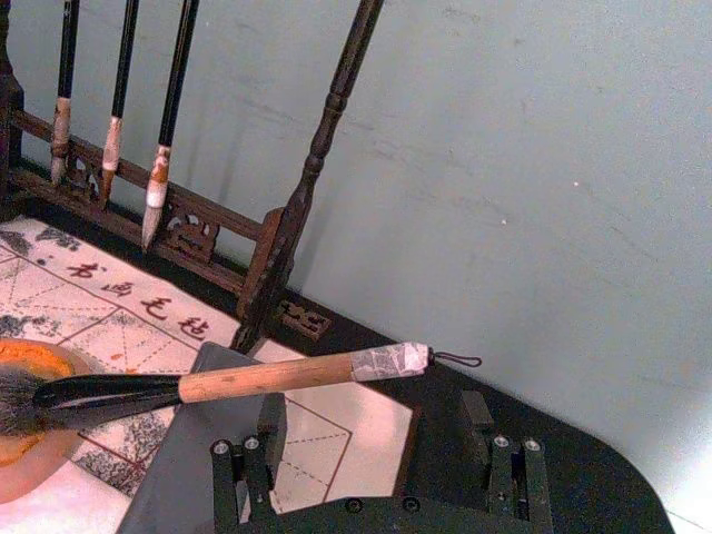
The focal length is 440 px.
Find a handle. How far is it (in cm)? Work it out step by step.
Position in the image: (398, 361)
Edges: (178, 388), (427, 357)
Size in the image = sqrt((427 - 178)**2 + (388 - 357)**2) = 251 px
Real size ~ 11.5 cm
Distance from the camera = focal length * real size / size in the image = 440 * 11.5 / 251 = 20.2 cm
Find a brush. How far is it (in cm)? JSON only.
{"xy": [157, 189], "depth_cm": 30.5}
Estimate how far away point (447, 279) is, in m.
0.419
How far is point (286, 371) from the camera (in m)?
0.196
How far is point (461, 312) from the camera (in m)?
0.426
